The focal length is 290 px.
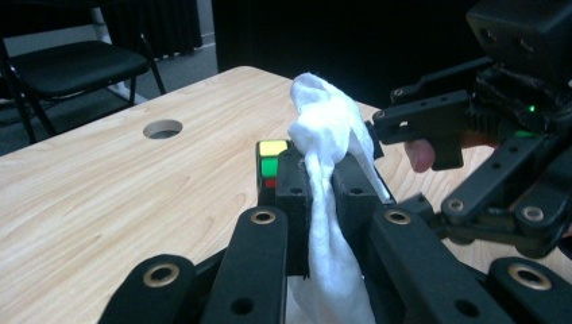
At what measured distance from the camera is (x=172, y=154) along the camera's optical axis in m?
0.34

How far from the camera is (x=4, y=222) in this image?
258mm

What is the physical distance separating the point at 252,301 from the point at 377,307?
3.5cm

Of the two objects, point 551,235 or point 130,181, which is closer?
point 551,235

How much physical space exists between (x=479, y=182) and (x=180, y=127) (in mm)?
371

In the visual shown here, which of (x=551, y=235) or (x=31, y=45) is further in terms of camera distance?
(x=31, y=45)

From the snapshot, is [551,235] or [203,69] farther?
[203,69]

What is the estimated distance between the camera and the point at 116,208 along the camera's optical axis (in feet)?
0.90

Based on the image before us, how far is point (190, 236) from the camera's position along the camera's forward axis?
25.5cm

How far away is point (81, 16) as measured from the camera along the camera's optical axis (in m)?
1.45

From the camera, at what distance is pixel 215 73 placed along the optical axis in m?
1.95

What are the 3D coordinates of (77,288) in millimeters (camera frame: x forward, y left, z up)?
(214, 154, -93)

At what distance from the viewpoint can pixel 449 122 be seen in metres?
0.16

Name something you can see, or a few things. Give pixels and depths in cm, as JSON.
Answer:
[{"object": "white wipe", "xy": [329, 155], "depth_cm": 9.6}]

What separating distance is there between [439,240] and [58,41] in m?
1.84

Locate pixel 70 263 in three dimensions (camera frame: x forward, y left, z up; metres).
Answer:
(0.229, 0.170, -0.080)

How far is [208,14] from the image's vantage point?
232.7cm

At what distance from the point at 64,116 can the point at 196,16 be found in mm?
1210
